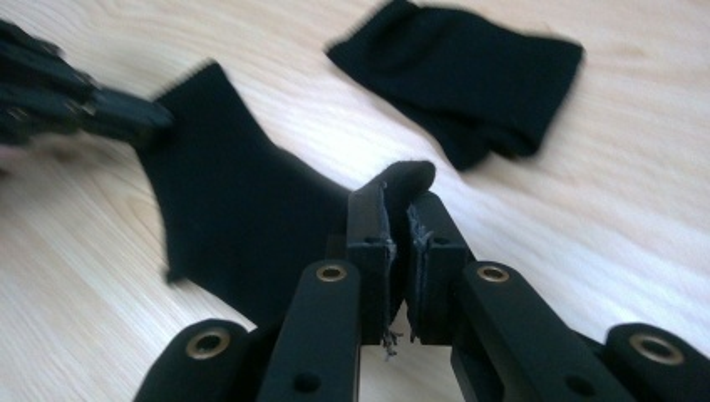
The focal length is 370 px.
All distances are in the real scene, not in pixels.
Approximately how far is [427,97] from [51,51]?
205 millimetres

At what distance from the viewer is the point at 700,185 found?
164mm

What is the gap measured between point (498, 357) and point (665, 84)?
213 millimetres

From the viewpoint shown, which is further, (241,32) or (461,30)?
(241,32)

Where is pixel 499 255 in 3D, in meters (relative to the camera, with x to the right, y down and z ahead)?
(0.066, 0.025, 0.165)

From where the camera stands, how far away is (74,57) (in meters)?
0.291

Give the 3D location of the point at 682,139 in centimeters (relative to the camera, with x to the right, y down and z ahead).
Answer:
(15.9, -2.9, 17.5)

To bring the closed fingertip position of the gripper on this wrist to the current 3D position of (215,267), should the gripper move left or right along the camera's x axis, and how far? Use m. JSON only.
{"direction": "left", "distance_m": 0.079}

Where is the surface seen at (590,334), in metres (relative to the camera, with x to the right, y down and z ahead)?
(0.095, 0.054, 0.145)

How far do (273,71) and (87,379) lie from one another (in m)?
0.199

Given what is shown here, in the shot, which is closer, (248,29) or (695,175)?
(695,175)

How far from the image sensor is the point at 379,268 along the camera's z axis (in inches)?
3.11

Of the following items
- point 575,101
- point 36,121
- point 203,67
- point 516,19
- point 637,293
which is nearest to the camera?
point 637,293

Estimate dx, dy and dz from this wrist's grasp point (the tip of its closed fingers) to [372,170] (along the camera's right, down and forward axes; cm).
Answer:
(0.1, -2.3, 8.4)

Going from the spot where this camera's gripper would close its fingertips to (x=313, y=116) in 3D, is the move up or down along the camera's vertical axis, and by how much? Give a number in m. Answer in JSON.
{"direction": "up", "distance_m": 0.057}

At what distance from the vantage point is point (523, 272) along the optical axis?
0.525ft

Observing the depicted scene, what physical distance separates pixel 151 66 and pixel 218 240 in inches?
6.51

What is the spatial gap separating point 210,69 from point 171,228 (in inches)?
4.65

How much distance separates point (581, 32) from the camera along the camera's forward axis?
215 millimetres

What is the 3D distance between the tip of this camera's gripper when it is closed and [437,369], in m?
0.075

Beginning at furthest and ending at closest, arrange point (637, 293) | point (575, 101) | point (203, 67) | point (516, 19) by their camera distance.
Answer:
point (203, 67) → point (516, 19) → point (575, 101) → point (637, 293)

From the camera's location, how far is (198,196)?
20.4 cm

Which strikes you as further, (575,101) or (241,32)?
(241,32)

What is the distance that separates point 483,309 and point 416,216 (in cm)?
3.3

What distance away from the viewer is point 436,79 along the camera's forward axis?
20.1 cm

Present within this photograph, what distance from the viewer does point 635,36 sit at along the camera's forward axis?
0.682ft

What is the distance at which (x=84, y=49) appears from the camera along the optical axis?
0.293 m
